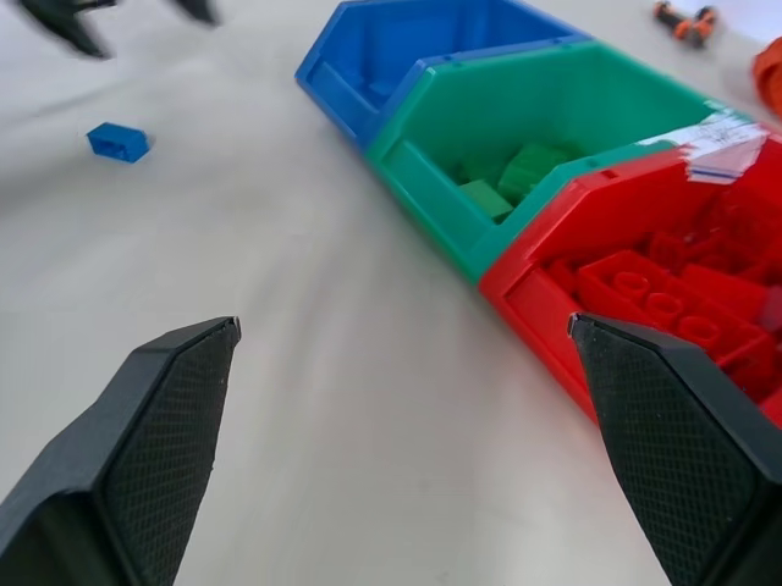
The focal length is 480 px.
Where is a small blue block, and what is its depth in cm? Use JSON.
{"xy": [113, 141], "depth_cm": 30.7}
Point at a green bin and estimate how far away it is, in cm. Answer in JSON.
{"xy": [588, 86], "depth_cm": 31.9}
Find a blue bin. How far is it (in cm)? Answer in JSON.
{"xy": [375, 45], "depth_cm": 36.2}
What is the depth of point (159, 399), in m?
0.064
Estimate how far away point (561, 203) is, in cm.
20.3
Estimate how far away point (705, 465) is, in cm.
6.2
